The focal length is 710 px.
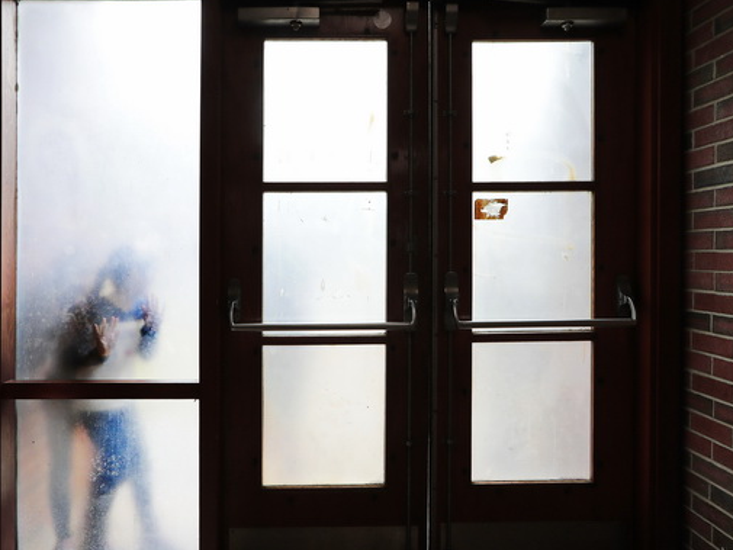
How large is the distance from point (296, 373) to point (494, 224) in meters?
0.90

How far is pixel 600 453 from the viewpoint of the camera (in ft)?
8.64

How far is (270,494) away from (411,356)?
0.71m

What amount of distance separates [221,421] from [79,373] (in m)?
0.54

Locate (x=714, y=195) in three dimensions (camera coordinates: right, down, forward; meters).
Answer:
(1.11, -0.26, 2.32)

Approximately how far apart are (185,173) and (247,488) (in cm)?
115

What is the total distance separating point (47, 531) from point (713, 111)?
8.84 ft

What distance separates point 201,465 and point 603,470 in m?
1.45

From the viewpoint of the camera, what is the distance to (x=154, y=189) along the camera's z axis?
2.48 m

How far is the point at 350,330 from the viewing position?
97.3 inches

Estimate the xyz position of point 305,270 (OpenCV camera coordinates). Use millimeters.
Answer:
(-222, -16, 2541)

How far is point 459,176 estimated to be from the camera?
2564mm

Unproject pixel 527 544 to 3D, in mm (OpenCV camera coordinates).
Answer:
(586, 988, 2623)

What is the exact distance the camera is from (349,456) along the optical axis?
258 cm

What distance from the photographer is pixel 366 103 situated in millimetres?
2544

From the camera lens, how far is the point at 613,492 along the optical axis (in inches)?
104

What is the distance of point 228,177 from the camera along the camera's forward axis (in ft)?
8.18

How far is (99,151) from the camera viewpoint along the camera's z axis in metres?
2.46
